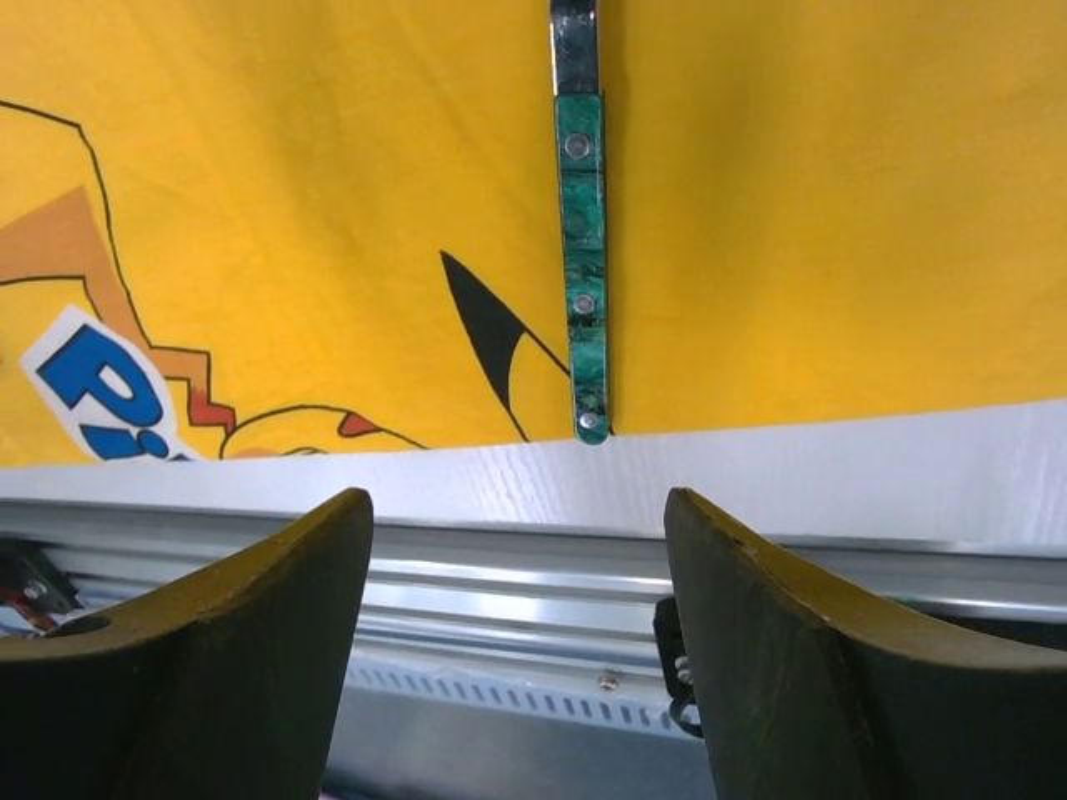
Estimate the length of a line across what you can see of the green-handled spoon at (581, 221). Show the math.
Physical span: about 1.2 cm
Opposite edges: (562, 223), (605, 220)
Apparent span = sqrt((605 - 562)^2 + (223 - 220)^2) = 43 px
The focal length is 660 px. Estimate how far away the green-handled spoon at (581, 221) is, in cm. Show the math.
Depth = focal length * physical span / apparent span = 660 * 1.2 / 43 = 18.4 cm
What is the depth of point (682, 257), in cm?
18.7
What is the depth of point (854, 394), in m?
0.199
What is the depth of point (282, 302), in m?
0.238
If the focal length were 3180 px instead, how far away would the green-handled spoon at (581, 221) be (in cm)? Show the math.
Depth = focal length * physical span / apparent span = 3180 * 1.2 / 43 = 88.7 cm
